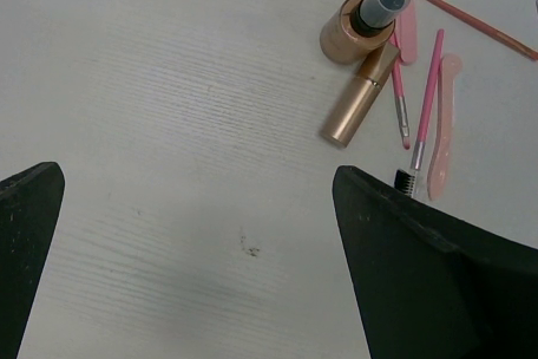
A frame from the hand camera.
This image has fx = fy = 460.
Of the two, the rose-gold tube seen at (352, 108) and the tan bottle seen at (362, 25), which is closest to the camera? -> the tan bottle
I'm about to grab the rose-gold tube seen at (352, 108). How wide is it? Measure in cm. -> 2.0 centimeters
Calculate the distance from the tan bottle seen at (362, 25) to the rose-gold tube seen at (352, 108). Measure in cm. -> 6.5 centimeters
